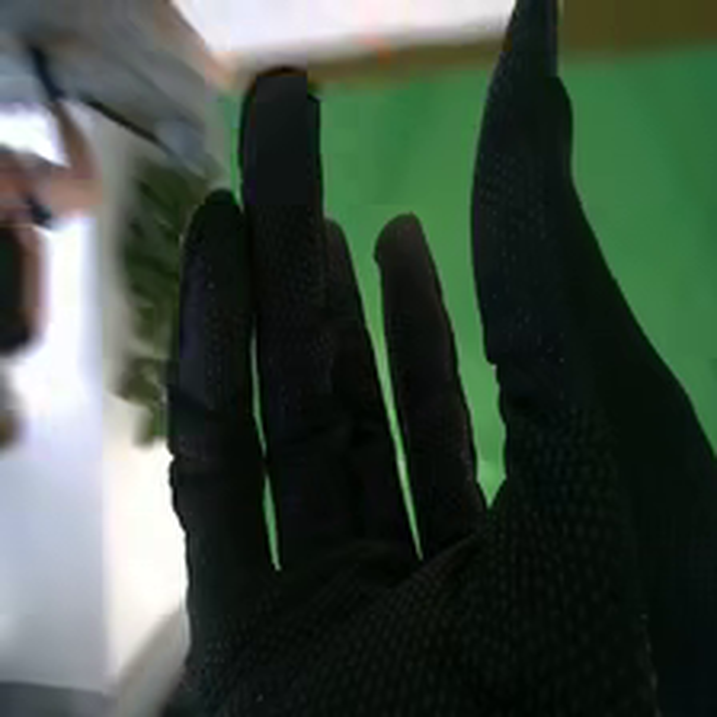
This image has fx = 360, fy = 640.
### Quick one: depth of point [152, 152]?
2.60 m

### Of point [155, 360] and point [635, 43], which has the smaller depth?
Point [635, 43]

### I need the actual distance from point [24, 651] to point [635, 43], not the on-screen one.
3.61 m

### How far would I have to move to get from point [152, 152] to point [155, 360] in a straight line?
0.85 m

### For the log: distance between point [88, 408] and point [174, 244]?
0.85 m

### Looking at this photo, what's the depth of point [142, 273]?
2.61 m

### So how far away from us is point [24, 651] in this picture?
2.48 m

